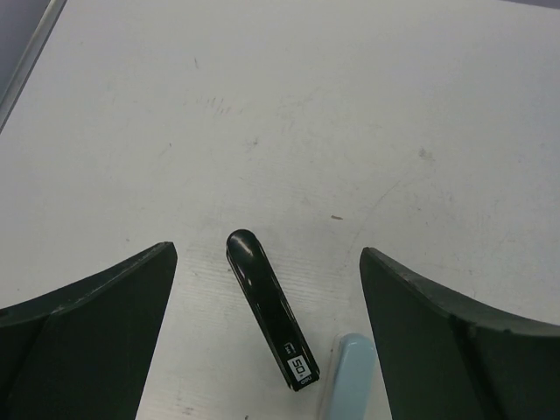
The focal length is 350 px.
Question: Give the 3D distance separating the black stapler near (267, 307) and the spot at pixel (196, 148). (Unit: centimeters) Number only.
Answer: 19.9

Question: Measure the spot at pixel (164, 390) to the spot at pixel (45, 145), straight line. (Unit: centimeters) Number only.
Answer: 29.6

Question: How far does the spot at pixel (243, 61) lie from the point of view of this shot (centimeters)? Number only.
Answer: 42.4

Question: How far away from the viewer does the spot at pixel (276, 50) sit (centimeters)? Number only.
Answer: 43.0

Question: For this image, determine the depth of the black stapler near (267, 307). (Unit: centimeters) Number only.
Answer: 28.8

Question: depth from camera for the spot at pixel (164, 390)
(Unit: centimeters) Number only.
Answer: 31.1

